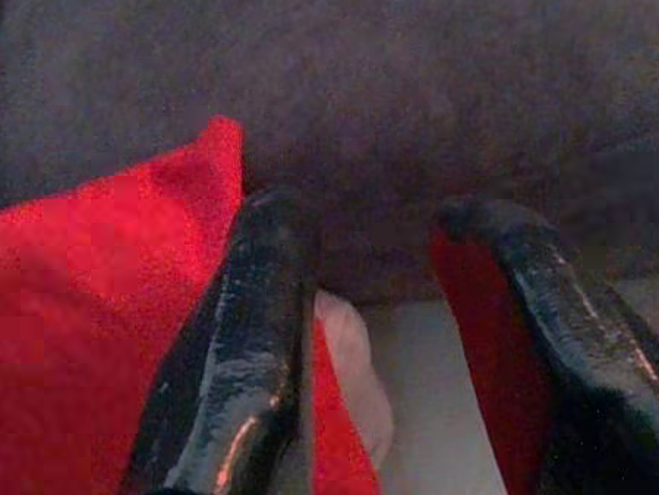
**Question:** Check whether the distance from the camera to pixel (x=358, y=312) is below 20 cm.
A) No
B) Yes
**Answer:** A

